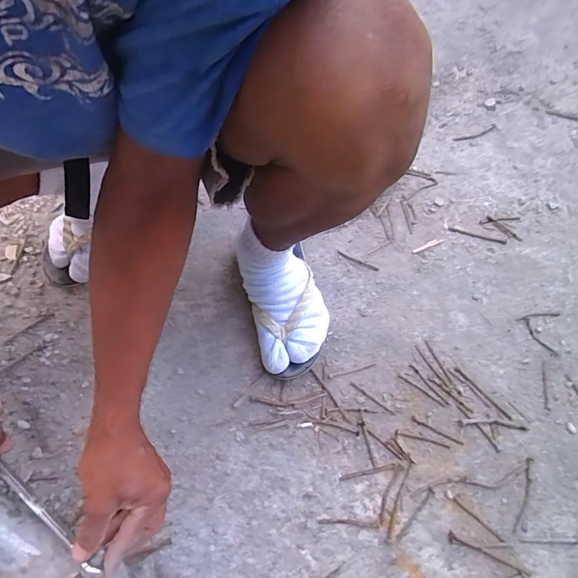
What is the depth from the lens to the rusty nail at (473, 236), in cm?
67.7
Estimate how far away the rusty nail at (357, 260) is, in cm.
63.5
